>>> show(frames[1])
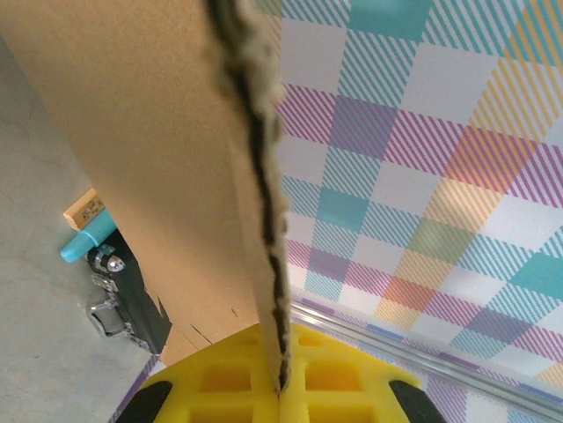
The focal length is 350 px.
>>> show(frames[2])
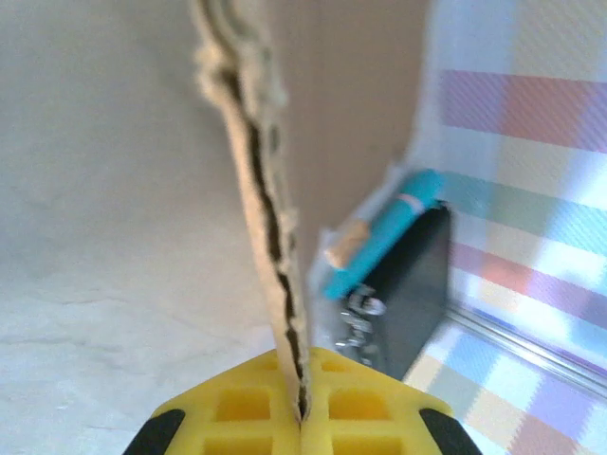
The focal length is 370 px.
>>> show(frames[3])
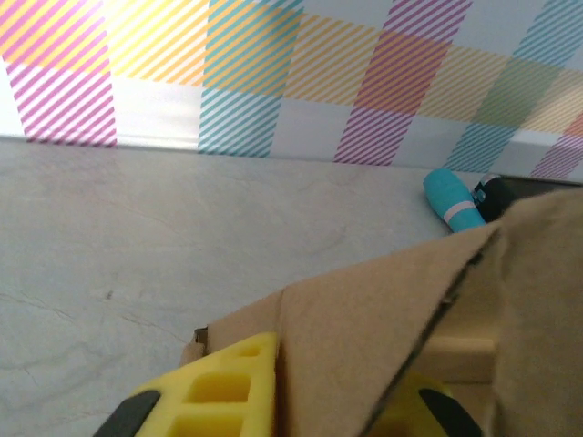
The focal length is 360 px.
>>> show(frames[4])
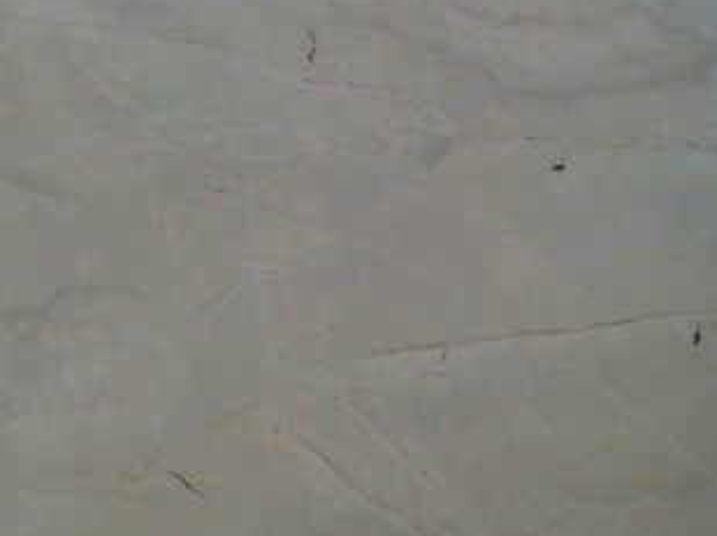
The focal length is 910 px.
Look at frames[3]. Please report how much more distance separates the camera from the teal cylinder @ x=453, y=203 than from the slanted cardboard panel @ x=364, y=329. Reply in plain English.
34.9 centimeters more distance.

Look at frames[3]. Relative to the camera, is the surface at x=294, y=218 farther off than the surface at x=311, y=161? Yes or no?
no

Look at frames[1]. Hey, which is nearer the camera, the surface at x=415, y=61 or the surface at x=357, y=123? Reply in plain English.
Closer: the surface at x=415, y=61

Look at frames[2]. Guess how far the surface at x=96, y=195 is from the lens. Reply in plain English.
The surface at x=96, y=195 sits about 22.4 centimeters away.

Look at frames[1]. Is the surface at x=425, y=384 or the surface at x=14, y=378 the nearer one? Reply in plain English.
The surface at x=14, y=378 is the nearer one.

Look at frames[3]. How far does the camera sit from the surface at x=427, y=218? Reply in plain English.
Roughly 43.2 centimeters from the viewpoint.

